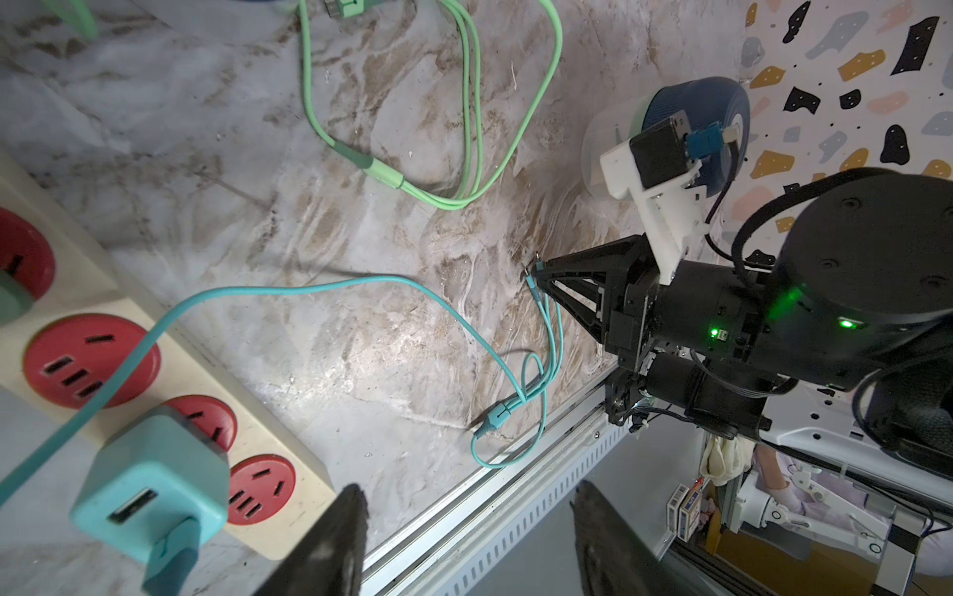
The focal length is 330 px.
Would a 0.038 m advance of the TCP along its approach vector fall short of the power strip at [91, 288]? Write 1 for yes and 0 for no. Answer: 1
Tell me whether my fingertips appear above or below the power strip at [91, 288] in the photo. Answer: below
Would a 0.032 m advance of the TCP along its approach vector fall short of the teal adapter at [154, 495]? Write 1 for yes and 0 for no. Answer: 0
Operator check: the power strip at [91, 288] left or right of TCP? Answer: left
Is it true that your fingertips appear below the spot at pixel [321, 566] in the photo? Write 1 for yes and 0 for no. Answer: 0
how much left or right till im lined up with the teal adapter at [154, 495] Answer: left: 0.108 m
